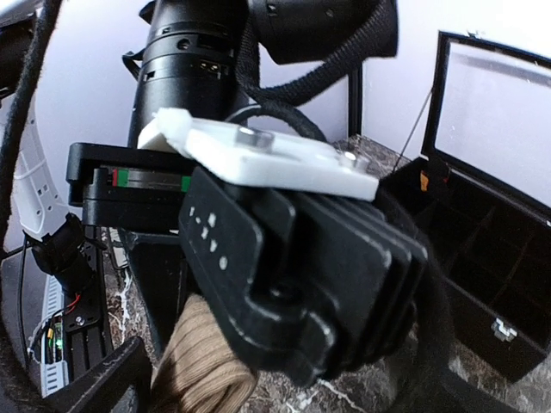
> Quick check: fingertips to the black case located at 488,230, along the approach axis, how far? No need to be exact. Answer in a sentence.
Along where the gripper points, the separation between its tips and the black case located at 488,230 is 25 cm.
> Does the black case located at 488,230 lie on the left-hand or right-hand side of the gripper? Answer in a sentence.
In the photo, the black case located at 488,230 is found to the right of the gripper.
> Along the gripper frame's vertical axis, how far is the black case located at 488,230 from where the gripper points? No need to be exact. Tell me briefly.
Move the gripper 10 cm down.
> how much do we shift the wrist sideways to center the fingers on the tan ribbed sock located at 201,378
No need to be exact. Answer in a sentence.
The lateral shift required before the jaws line up with the tan ribbed sock located at 201,378 is 2 cm to the left.
